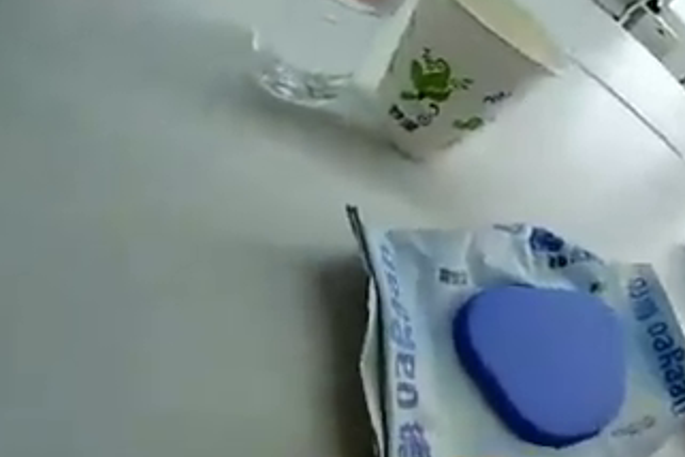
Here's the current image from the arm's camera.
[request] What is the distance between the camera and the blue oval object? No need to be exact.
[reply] 18 cm
